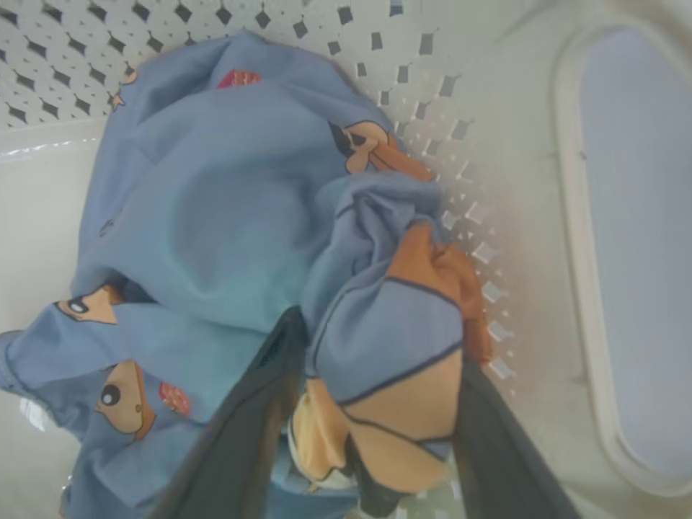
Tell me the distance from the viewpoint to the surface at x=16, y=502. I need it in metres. 0.169 metres
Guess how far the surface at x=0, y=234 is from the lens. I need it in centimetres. 16.9 centimetres
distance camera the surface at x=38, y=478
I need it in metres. 0.172 metres
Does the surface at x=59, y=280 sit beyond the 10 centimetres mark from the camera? yes
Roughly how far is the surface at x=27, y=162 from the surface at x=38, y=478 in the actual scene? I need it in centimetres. 15.0 centimetres
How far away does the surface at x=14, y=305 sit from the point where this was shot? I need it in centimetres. 17.3 centimetres
